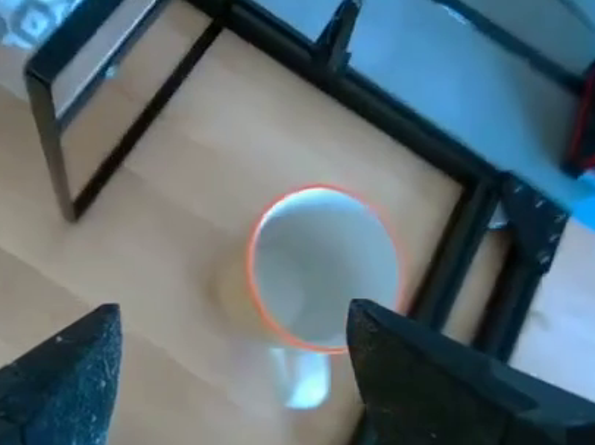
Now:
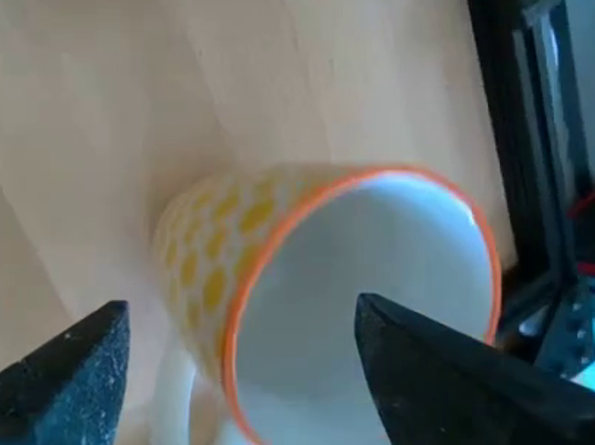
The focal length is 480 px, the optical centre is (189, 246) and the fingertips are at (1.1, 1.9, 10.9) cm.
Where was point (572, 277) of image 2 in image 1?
[500, 177]
